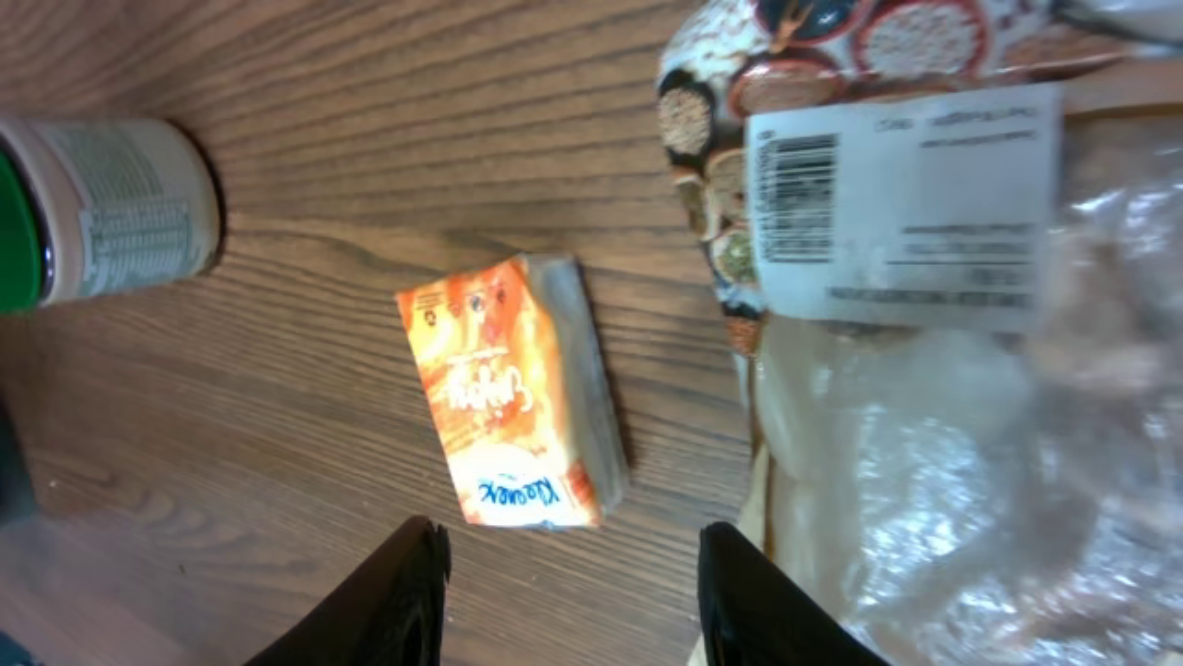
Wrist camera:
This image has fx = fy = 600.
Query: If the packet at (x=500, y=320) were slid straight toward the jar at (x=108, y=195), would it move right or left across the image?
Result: left
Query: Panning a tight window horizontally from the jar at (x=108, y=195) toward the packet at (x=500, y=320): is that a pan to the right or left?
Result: right
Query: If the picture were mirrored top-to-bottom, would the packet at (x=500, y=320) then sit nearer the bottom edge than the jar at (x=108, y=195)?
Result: no
